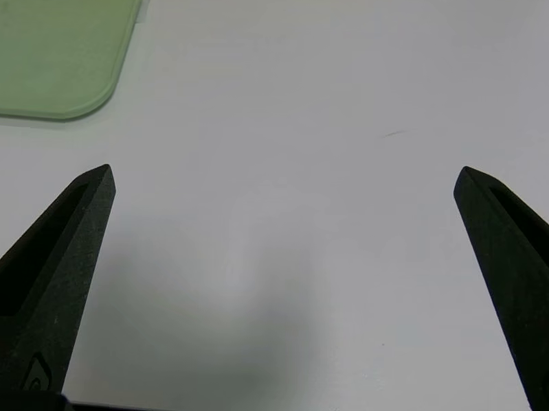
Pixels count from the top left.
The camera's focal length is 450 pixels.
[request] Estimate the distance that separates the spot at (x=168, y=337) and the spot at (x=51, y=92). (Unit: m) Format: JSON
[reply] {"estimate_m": 0.191}
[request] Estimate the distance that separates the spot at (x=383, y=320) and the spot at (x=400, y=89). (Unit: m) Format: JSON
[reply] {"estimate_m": 0.175}
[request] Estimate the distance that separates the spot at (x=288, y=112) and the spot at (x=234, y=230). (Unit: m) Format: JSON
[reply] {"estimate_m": 0.099}
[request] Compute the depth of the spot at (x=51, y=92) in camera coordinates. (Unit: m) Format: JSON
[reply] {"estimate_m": 0.299}
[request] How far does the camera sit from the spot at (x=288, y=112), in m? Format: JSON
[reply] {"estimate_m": 0.314}
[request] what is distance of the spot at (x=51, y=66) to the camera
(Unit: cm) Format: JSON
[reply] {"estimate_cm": 31.0}
